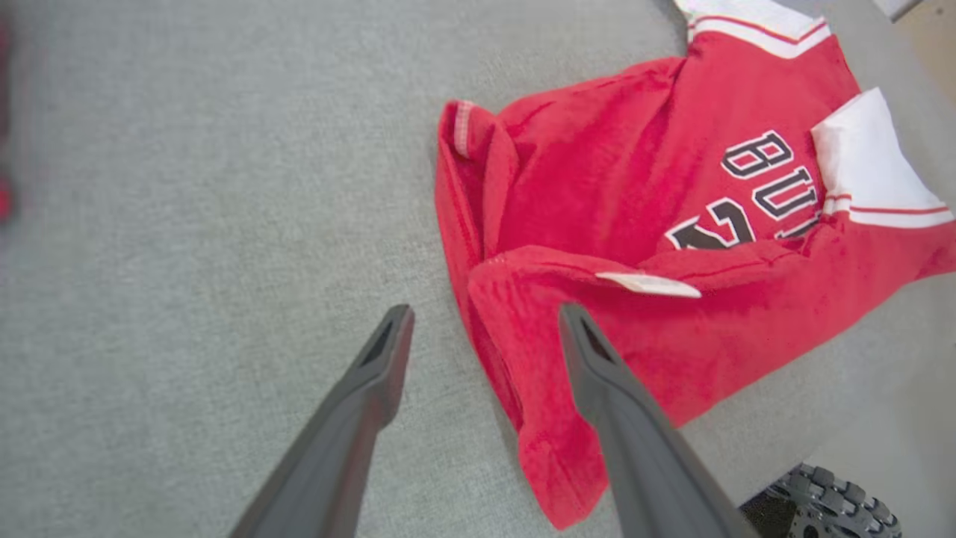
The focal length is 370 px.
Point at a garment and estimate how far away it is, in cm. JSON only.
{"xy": [675, 195], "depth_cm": 21.3}
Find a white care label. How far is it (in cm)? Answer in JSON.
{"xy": [648, 285], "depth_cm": 16.1}
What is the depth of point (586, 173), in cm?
19.7
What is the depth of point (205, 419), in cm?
14.2
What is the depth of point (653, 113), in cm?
21.5
